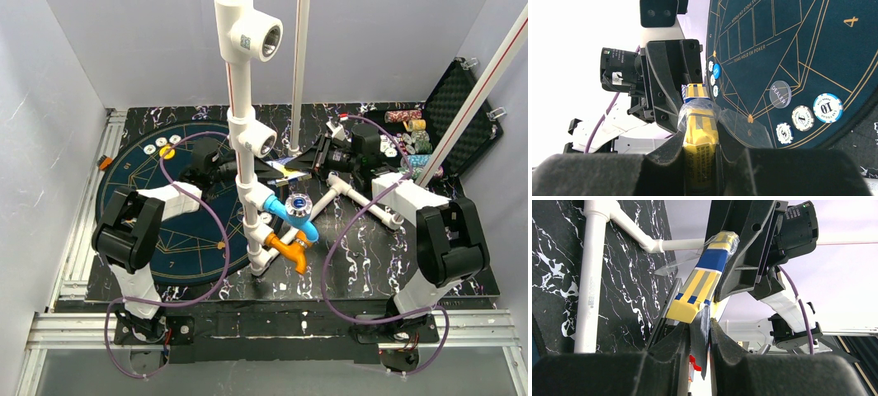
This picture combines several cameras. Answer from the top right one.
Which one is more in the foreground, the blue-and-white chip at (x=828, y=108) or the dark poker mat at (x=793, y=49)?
the blue-and-white chip
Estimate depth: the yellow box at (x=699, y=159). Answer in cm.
8.8 centimeters
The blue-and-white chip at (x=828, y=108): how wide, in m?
0.038 meters
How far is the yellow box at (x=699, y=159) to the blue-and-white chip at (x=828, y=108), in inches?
8.8 inches
